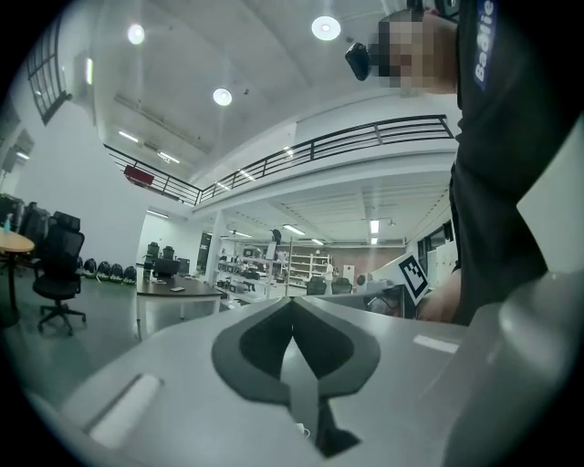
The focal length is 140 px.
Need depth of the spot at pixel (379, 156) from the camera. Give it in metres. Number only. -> 1.46
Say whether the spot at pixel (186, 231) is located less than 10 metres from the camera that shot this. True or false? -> True
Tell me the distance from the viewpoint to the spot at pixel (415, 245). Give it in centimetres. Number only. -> 417
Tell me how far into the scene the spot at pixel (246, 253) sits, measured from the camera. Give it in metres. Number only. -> 2.80
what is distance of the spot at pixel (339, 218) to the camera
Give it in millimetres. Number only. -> 3572
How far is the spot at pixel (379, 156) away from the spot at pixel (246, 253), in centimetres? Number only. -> 285
